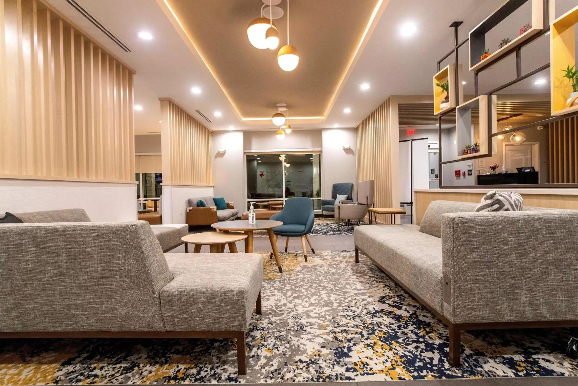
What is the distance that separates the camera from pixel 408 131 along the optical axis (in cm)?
755

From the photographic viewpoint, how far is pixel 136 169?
895cm

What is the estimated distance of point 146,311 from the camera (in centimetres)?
124

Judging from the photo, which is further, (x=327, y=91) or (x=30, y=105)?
(x=327, y=91)

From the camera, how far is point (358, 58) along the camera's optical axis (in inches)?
149

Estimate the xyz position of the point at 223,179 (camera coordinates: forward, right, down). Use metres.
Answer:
(8.17, -2.14, -0.46)

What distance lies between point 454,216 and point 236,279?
45.7 inches

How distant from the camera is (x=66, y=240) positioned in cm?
118

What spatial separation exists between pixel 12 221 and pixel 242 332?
188 cm

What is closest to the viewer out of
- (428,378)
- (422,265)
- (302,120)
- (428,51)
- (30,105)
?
(428,378)

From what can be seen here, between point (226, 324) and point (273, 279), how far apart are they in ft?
4.64

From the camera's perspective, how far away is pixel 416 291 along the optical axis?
64.2 inches

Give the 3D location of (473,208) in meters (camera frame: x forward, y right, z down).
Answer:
(2.18, 1.61, 0.13)

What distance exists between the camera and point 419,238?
2291mm

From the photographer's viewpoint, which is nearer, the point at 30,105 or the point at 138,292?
the point at 138,292

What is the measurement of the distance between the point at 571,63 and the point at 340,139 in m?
6.33

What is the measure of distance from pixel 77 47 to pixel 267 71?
2.70m

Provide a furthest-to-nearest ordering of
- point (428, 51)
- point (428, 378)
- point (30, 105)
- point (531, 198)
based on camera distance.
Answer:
point (428, 51) > point (30, 105) > point (531, 198) > point (428, 378)

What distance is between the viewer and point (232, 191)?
26.7ft

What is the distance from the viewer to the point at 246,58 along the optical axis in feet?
13.4

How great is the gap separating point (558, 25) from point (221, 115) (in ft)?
20.0

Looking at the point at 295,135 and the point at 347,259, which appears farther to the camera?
the point at 295,135

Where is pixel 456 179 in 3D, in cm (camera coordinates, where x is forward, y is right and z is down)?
(866, 581, -45)
